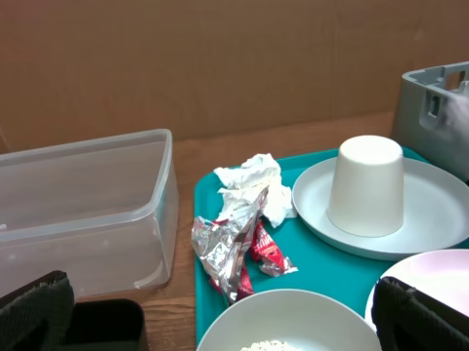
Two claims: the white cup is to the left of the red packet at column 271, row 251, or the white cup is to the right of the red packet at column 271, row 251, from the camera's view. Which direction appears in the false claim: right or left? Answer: Left
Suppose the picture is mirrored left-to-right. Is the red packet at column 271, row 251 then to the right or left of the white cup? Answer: Right
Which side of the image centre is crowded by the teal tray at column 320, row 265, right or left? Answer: Right
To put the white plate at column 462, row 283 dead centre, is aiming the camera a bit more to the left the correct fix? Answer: No
